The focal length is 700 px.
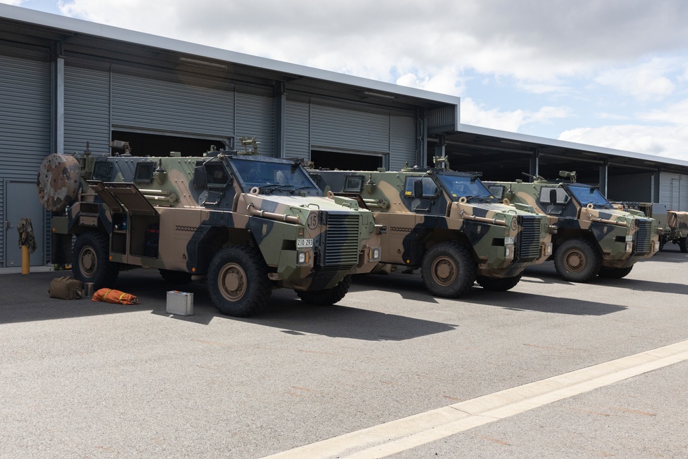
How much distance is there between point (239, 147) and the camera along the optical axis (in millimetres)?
19095

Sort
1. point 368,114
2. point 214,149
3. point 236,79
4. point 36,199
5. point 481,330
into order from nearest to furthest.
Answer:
point 481,330 < point 214,149 < point 36,199 < point 236,79 < point 368,114

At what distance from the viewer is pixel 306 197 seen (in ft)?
33.2

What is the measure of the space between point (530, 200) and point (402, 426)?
12.2 meters

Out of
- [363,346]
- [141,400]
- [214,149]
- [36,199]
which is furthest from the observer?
[36,199]

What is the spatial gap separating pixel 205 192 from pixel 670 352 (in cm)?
647

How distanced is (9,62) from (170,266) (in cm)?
742

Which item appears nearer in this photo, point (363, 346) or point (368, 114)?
point (363, 346)

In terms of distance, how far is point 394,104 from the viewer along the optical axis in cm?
2259

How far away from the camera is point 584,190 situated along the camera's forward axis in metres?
16.1

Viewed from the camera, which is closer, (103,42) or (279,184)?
(279,184)

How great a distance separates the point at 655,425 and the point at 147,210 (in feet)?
25.5

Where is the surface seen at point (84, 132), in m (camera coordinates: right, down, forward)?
(-5.85, -2.18, 15.75)

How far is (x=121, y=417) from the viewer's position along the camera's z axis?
4.91m

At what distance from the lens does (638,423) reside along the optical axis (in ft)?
16.9

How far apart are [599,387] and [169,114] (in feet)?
44.3

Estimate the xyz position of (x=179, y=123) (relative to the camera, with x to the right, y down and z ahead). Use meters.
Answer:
(-4.11, -2.65, 17.41)

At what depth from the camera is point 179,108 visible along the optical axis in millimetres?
17408

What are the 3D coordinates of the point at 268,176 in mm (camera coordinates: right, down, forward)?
(-1116, -781, 10258)

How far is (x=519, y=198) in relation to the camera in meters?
16.5

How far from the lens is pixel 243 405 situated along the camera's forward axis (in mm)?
5305

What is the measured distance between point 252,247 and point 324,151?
12540 millimetres

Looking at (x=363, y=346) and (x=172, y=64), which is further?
(x=172, y=64)
